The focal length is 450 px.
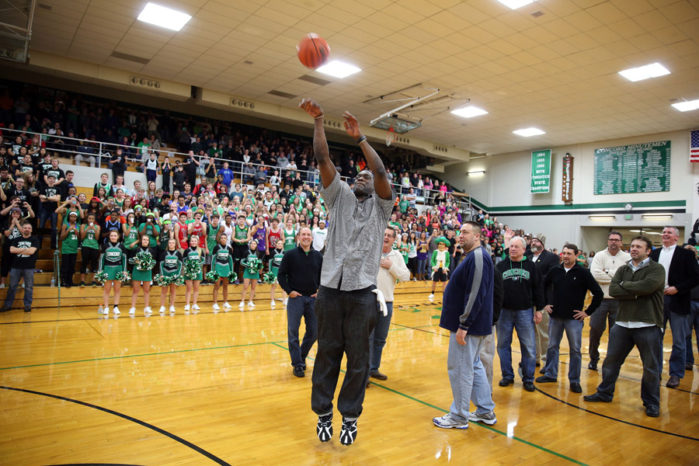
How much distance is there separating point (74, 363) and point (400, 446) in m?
4.02

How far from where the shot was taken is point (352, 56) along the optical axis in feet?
39.4

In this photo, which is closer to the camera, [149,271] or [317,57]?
[317,57]

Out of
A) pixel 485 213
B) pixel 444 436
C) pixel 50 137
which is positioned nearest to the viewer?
pixel 444 436

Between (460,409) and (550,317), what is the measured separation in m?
2.23

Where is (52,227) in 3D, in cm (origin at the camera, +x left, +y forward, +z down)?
(648, 976, -13)

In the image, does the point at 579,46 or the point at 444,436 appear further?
the point at 579,46

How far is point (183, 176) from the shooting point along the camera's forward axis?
43.4 feet

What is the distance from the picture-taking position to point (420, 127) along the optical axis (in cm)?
1878

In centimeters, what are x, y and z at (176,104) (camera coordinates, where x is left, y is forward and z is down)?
(684, 1772, -509)

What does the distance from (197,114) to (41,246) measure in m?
9.54

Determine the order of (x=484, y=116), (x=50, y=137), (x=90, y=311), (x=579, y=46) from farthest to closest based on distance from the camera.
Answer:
1. (x=484, y=116)
2. (x=50, y=137)
3. (x=579, y=46)
4. (x=90, y=311)

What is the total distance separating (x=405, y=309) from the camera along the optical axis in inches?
445

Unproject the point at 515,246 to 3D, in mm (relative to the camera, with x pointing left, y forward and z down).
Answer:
(-1944, 5246, 159)

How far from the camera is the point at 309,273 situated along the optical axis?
208 inches

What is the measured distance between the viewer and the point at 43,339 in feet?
20.7

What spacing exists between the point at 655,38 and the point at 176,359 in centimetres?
1177

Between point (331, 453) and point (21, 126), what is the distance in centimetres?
1463

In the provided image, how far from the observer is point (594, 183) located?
65.7 feet

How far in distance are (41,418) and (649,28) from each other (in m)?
12.4

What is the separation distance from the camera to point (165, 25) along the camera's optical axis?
1063 cm

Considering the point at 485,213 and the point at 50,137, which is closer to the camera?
the point at 50,137

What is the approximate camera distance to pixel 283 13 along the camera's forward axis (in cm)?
983
